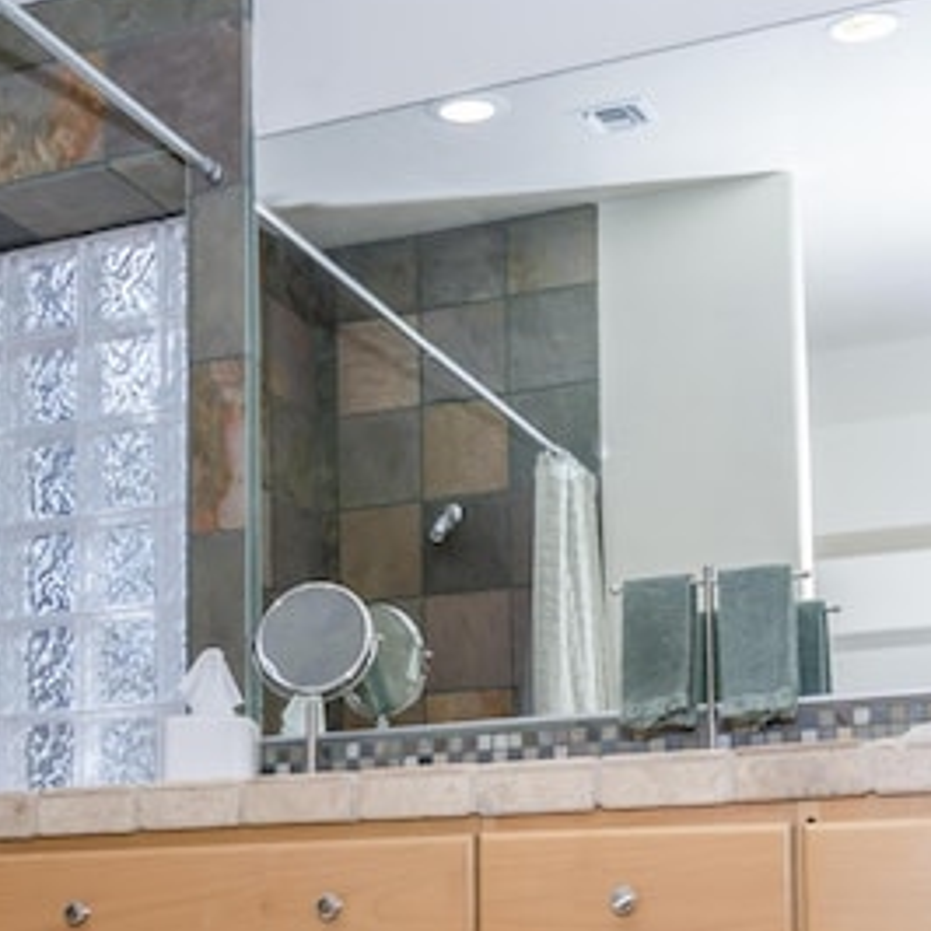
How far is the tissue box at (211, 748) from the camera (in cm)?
256.6
